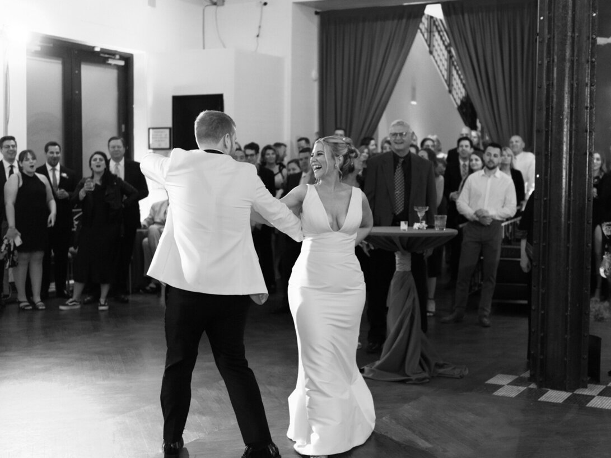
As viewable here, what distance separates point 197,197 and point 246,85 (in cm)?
773

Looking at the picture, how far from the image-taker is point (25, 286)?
28.3 ft

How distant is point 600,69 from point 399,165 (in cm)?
561

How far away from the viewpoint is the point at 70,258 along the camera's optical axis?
29.5 feet

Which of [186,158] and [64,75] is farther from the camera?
[64,75]

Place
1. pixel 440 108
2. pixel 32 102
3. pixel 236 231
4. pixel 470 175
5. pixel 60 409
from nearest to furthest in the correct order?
1. pixel 236 231
2. pixel 60 409
3. pixel 470 175
4. pixel 32 102
5. pixel 440 108

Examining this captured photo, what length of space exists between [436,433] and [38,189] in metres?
5.36

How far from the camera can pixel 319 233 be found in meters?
4.06

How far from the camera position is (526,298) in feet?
26.6

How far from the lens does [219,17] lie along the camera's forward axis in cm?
1195

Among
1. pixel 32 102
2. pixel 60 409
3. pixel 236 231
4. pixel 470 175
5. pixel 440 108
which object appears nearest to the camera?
pixel 236 231

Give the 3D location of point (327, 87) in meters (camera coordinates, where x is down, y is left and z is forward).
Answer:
(-2.09, -0.32, 12.21)

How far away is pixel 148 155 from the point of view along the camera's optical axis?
12.3 feet

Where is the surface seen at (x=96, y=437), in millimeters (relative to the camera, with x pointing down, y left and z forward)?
(1033, 1040, 4078)

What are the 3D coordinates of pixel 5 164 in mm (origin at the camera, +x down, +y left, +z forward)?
(-647, 3002, 8220)

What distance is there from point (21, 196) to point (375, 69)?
5.77 m

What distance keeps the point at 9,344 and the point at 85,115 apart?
15.4 ft

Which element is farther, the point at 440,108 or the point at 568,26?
the point at 440,108

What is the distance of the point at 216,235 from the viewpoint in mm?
3478

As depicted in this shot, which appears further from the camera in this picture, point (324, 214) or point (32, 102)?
point (32, 102)

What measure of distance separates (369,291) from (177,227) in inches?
121

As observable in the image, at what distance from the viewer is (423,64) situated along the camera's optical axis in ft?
50.1

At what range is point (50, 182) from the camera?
8489 mm
